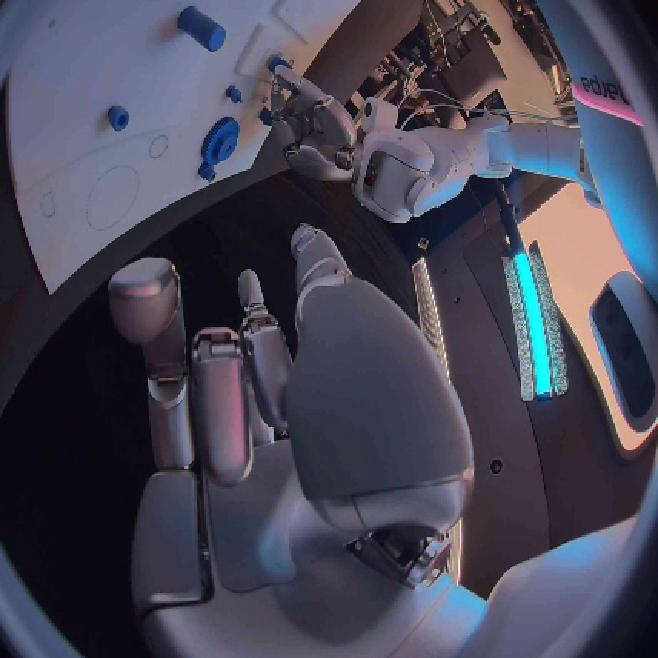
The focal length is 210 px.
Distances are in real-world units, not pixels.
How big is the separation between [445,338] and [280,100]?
1771 millimetres

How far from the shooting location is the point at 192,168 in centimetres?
20.8

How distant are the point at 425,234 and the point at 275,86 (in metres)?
2.752

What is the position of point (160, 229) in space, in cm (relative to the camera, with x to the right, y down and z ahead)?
(-26.2, -12.4, 24.0)

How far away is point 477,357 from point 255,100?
1631 mm

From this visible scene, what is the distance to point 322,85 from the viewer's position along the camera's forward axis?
0.321 m

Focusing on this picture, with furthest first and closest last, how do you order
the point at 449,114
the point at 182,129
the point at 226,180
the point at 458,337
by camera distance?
the point at 458,337, the point at 449,114, the point at 226,180, the point at 182,129

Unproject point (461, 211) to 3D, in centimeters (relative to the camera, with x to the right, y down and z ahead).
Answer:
(173.8, -117.4, 221.1)

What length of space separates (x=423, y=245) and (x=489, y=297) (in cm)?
129.8

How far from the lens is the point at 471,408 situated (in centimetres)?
113.9

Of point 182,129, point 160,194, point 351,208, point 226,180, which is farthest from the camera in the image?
point 351,208

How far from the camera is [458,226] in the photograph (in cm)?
226.5

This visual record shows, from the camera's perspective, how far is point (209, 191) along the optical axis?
1.004 ft

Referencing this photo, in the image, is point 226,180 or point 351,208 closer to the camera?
point 226,180

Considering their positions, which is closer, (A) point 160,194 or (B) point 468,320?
(A) point 160,194

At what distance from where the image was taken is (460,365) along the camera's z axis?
1359 mm

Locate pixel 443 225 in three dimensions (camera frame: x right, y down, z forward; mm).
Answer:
(1509, -1052, 2351)

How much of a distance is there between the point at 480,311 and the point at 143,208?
192.1 cm

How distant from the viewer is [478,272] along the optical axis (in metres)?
1.634

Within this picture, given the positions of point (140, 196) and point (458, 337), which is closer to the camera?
point (140, 196)

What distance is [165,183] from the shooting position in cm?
17.8

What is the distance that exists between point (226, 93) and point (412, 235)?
2.793 m

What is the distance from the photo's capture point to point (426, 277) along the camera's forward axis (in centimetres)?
227.2
